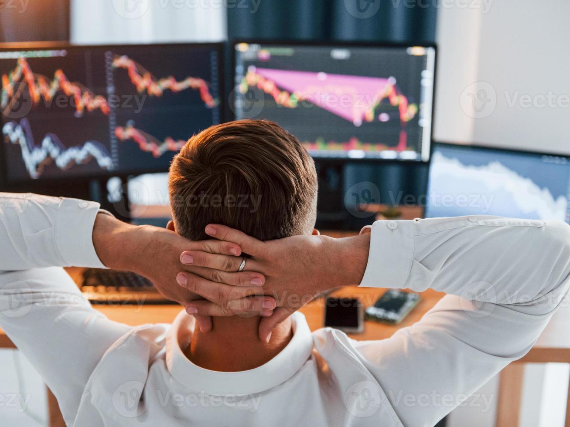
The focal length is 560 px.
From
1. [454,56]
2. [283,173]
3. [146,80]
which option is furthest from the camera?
[454,56]

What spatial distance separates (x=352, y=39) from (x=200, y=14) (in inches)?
27.1

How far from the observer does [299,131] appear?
1810mm

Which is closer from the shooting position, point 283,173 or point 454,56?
point 283,173

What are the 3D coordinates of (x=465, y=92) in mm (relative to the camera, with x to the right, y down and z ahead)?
(699, -471, 2185)

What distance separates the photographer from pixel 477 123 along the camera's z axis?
2123 mm

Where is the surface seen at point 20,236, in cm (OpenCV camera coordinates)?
(-43, 4, 91)

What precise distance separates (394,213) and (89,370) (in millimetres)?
1172

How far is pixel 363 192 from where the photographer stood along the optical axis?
2.54 metres

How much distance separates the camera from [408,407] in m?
0.85

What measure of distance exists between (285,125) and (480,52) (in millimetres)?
811

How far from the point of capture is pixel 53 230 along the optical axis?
899 millimetres

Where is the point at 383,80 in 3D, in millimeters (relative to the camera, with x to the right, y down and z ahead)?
(303, -412, 1737)

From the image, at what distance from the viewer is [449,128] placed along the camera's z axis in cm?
232

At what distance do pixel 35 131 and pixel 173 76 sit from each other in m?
0.43

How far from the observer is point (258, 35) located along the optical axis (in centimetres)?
236

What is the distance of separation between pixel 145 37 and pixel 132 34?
0.06m

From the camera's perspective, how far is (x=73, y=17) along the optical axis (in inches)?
98.3

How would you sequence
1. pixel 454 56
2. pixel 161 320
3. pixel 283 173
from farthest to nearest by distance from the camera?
pixel 454 56, pixel 161 320, pixel 283 173

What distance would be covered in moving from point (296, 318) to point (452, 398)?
0.90 feet

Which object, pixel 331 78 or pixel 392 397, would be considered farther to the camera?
pixel 331 78

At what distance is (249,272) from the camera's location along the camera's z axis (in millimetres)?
817

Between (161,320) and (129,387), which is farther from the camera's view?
(161,320)
